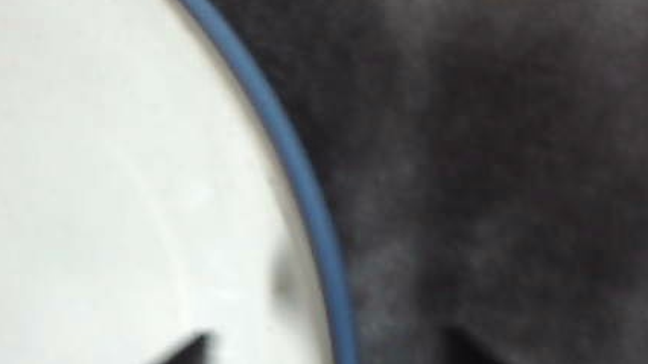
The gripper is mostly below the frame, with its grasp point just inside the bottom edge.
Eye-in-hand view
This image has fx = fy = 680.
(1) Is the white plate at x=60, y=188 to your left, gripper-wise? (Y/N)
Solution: Y
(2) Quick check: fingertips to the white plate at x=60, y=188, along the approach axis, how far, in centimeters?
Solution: 3.7 cm
